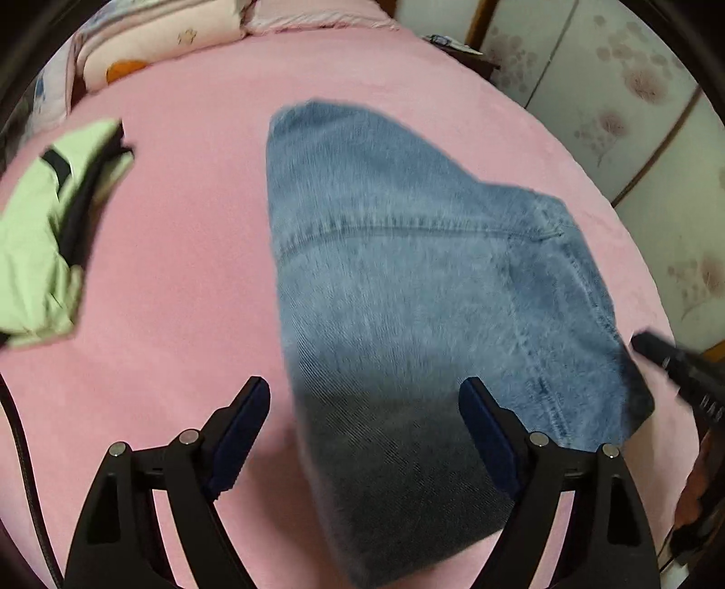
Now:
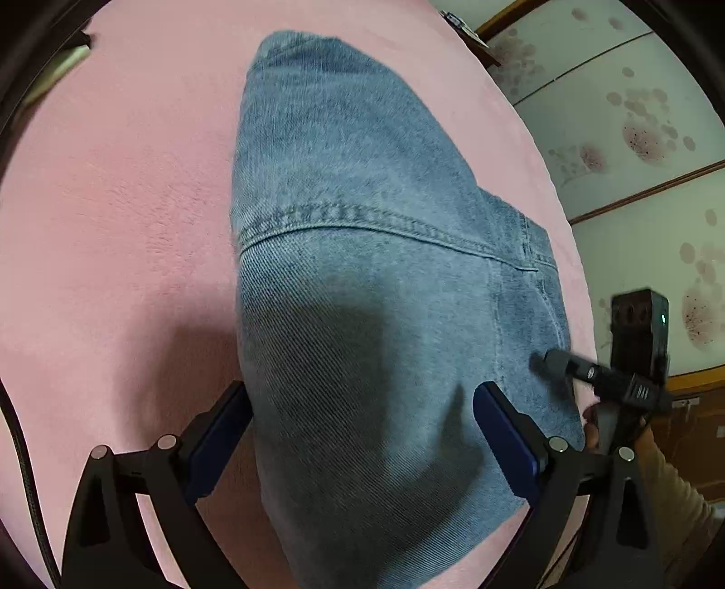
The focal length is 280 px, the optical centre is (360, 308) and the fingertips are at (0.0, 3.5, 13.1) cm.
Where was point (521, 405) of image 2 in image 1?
[557, 371]
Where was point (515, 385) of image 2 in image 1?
[546, 350]
